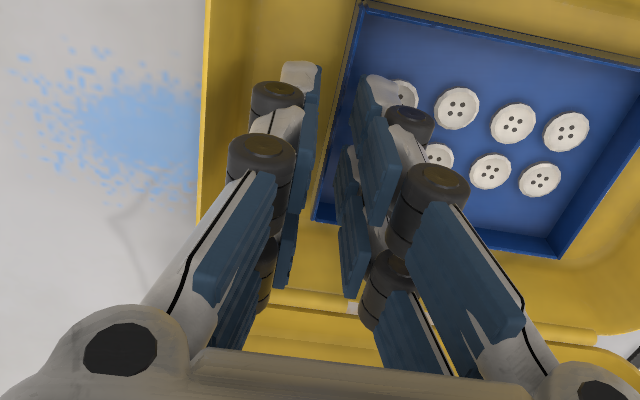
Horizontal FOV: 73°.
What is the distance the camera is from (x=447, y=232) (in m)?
0.086

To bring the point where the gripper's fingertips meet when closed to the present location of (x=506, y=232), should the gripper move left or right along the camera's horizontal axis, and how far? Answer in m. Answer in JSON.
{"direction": "right", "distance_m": 0.088}

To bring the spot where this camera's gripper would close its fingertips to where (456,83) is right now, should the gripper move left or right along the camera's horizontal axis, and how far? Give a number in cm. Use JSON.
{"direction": "right", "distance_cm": 5.1}

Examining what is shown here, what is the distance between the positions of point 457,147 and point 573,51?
5.4 cm

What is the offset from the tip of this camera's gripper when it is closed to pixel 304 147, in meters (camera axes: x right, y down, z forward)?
(-0.006, 0.003, -0.048)

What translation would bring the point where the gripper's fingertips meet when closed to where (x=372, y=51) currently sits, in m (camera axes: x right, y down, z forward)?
(0.017, -0.040, 0.014)

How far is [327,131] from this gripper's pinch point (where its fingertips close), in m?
0.032

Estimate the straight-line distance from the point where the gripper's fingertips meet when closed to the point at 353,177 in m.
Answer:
0.011

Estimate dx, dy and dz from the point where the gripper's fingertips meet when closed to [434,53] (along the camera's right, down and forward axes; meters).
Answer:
(0.040, -0.040, 0.015)

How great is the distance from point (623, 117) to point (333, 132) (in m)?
0.120

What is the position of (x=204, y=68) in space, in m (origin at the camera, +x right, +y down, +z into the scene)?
(-0.035, -0.039, 0.130)

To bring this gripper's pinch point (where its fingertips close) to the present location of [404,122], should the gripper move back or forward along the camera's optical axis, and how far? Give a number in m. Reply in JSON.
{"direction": "back", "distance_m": 0.027}

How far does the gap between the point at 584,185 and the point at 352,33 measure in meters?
0.127

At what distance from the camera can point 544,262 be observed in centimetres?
22.7

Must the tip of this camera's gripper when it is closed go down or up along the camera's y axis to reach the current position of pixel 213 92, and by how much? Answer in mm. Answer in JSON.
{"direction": "up", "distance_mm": 19}

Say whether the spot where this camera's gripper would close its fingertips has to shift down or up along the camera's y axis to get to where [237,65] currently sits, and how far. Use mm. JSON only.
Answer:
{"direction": "up", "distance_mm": 34}

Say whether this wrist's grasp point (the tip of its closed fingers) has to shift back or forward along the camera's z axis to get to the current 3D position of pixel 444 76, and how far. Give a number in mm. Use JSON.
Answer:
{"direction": "forward", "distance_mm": 20}

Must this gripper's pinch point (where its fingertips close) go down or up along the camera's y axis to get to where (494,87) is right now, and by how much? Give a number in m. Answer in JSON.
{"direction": "up", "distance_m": 0.029}

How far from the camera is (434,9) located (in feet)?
0.514

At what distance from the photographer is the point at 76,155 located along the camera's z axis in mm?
195
